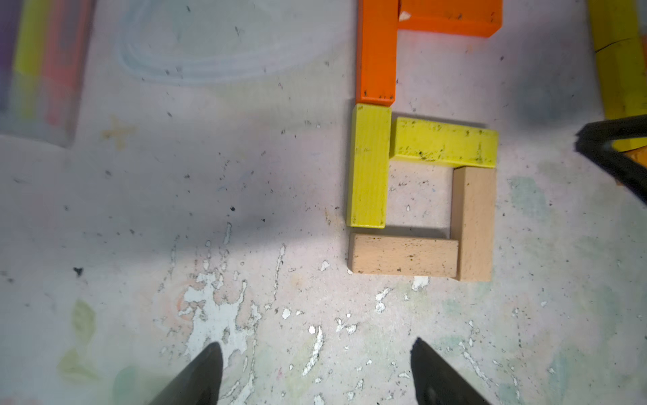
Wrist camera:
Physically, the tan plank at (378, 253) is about 91 mm in length.
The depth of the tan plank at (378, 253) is 178 mm.
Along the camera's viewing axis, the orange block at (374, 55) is 174 mm out.
